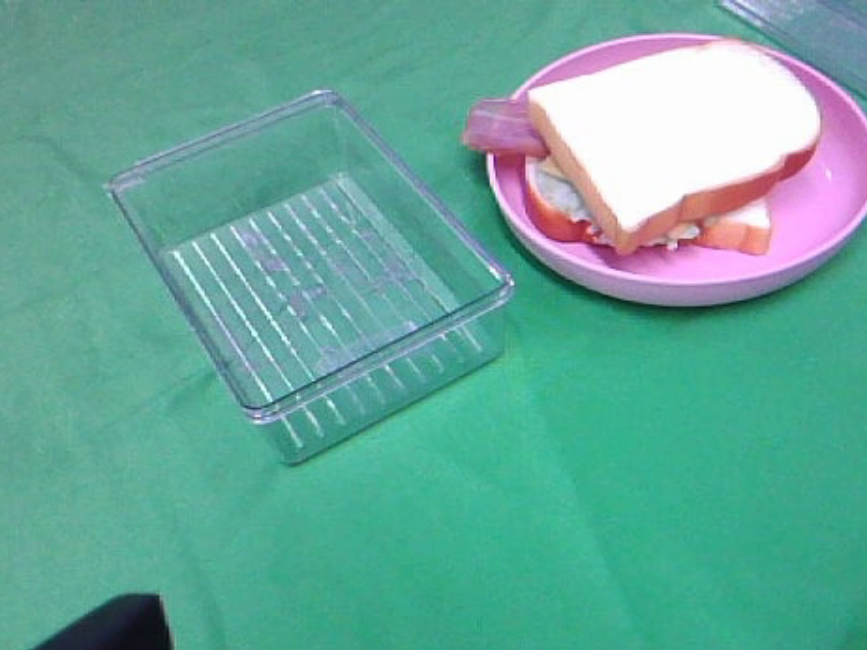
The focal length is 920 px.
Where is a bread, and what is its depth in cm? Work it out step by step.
Location: (667, 139)
Opposite edges: (567, 176), (801, 81)
Span in pixels = √((801 − 567)² + (176 − 81)²) = 253 px
True span ≈ 13.8 cm
Distance from the camera = focal length × true span ÷ span in pixels = 920 × 13.8 ÷ 253 = 50.2 cm
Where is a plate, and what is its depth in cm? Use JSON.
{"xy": [821, 205], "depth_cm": 50.5}
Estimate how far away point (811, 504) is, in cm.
40.3
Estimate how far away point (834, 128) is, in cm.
52.4
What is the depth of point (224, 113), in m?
0.59
